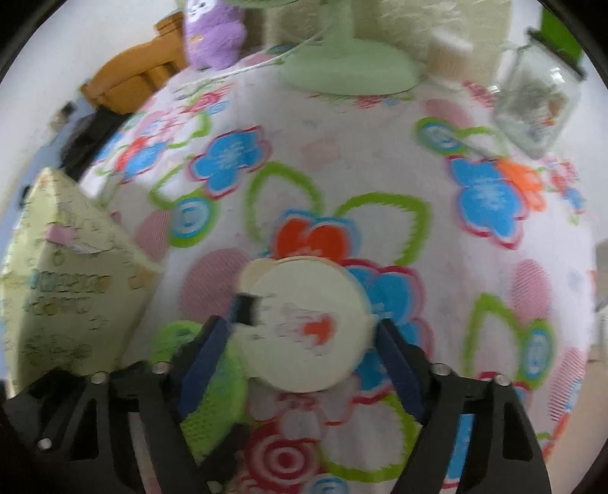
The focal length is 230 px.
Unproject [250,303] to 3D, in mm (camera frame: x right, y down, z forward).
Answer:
(-29, 24, 128)

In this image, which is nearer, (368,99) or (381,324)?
(381,324)

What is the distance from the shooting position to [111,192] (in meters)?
0.209

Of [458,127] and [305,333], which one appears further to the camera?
[458,127]

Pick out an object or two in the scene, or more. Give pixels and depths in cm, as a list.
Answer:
- speaker (223,394): 10.7 cm
- disc (307,323): 11.9 cm

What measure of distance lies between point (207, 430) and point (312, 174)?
0.181 m

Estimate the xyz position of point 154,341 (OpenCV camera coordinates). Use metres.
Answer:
(-0.106, 0.058, 0.136)

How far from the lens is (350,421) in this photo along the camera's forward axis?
104mm

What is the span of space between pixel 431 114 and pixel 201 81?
338mm

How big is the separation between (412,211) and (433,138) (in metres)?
0.085

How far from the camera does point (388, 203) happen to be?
144 millimetres

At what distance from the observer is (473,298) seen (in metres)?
0.114

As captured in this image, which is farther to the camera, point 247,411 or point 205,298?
point 205,298

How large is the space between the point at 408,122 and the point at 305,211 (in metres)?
0.134

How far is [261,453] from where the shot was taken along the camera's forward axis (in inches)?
4.05

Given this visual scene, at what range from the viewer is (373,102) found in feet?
0.606

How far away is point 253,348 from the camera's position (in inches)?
4.68

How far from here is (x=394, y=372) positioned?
84 millimetres
